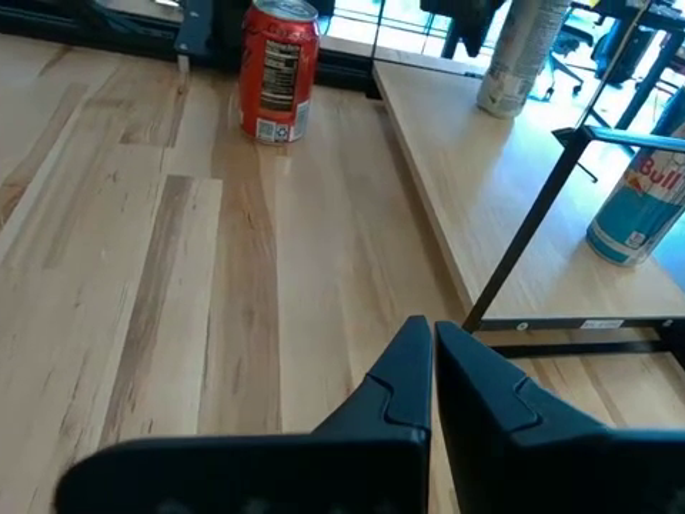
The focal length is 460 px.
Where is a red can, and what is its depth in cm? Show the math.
Location: (286, 83)
Endpoints: (241, 68), (312, 73)
Span in the image = √((312 - 241)² + (73 - 68)²) = 71 px
Real span ≈ 6.2 cm
Depth = focal length · real span / span in the image = 460 · 6.2 / 71 = 40.2 cm
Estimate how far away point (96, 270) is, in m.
0.297
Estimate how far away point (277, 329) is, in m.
0.300
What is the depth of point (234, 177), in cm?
40.2
